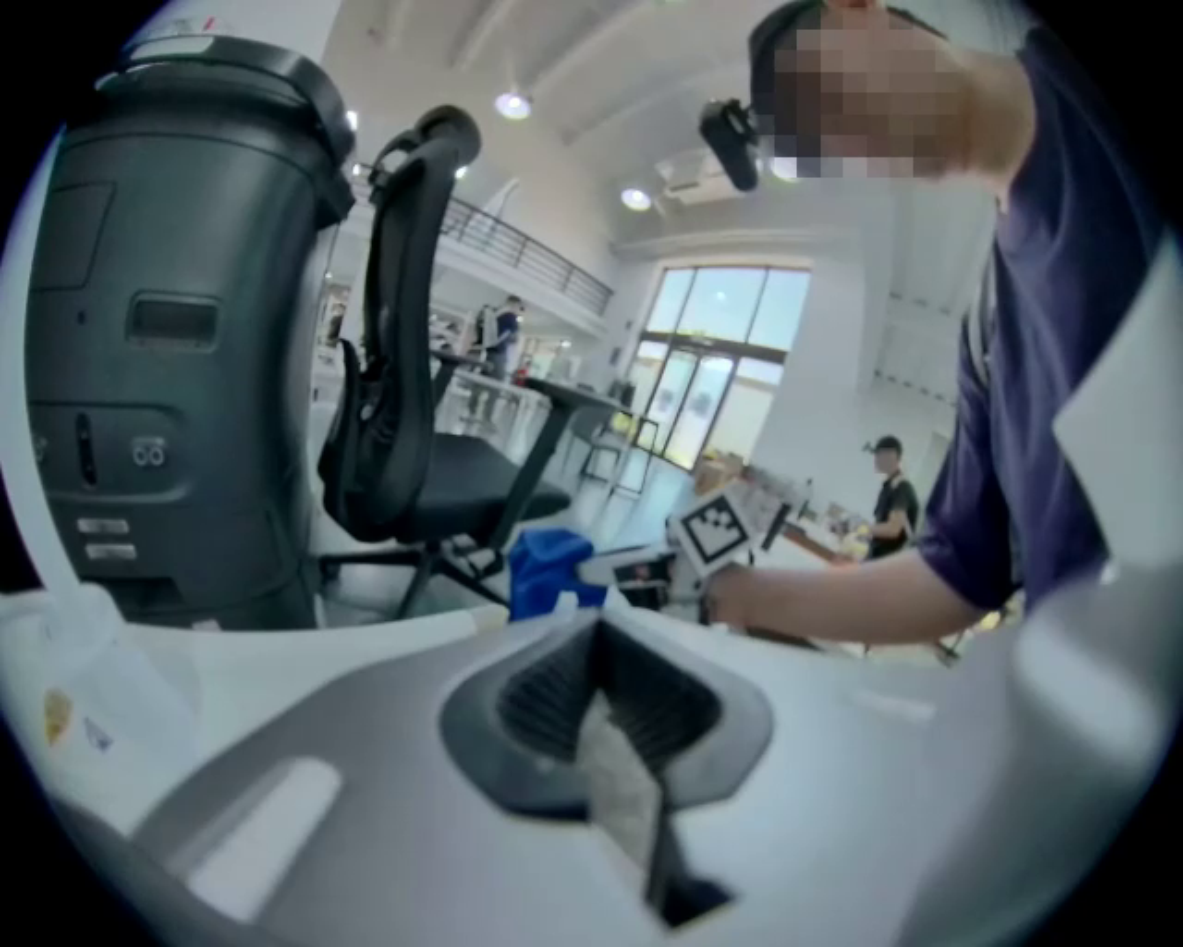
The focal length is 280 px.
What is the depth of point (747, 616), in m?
0.24
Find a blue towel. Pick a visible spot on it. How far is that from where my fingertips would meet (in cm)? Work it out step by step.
Where the fingertips would meet: at (613, 603), depth ≈ 11.0 cm
Blue towel: at (544, 557), depth ≈ 29.4 cm
Ahead = object depth − fingertip depth = 29.4 − 11.0 = 18.4 cm
Right of the fingertips ≈ -6.3 cm
Down from the fingertips ≈ 3.6 cm
Straight-line distance = √(ahead² + right² + down²) = √(18.4² + (-6.3)² + 3.6²) = 19.8 cm
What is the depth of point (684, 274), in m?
4.91
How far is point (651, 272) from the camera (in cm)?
516.9
